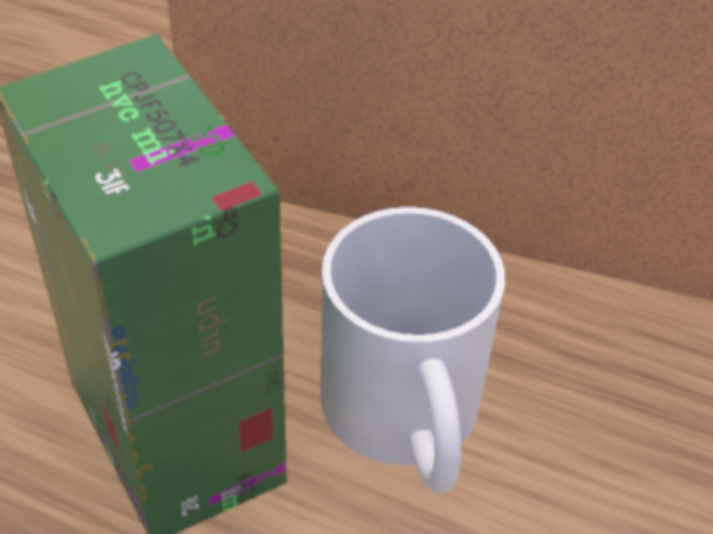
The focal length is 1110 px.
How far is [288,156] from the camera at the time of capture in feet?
1.854

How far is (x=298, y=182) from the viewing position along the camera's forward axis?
577mm

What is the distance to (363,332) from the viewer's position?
0.426 m

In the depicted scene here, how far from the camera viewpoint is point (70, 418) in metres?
0.493

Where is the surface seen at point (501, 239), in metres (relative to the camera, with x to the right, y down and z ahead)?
(0.071, -0.014, 0.565)

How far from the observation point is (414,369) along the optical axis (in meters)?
0.434

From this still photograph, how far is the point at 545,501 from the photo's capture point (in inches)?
18.76

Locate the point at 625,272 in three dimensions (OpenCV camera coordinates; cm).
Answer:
(12.8, 0.3, 55.7)

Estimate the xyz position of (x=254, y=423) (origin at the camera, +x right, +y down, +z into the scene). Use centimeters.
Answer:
(-4.0, 6.1, 42.9)

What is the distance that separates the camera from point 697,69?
46.6 cm

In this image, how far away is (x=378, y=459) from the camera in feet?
1.589

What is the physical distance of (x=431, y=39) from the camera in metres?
0.490
